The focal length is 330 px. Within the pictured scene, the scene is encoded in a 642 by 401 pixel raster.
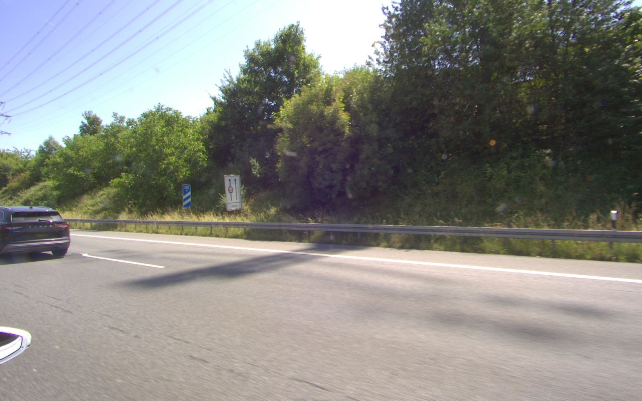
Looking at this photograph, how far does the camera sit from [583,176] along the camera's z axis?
14.5 meters

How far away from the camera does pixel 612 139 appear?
46.6ft

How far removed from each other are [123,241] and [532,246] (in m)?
16.8

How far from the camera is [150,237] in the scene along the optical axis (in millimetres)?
17604

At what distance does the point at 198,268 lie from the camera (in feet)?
27.2

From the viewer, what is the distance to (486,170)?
1617 cm

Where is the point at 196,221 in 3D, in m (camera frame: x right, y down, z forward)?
(-7.32, 0.83, 19.25)

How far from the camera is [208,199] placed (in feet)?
82.6

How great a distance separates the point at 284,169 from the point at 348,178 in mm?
3710

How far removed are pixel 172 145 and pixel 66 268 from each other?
2340 centimetres

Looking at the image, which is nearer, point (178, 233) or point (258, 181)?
point (178, 233)

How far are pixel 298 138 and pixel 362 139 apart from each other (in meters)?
3.92

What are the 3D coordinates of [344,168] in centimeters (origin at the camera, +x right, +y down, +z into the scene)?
(129, -204, 1822)

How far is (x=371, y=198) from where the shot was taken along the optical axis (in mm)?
18564

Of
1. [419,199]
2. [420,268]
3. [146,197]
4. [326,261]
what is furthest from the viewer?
[146,197]

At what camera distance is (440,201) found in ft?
54.3

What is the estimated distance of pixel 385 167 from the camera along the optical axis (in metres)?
17.9

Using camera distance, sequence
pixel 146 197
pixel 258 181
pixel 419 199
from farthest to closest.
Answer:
1. pixel 146 197
2. pixel 258 181
3. pixel 419 199

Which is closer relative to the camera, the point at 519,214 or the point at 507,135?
the point at 519,214

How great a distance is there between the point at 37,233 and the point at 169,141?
2020 cm

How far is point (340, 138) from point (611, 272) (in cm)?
1249

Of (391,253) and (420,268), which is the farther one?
(391,253)

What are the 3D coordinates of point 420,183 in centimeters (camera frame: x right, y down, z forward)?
(534, -122, 1776)
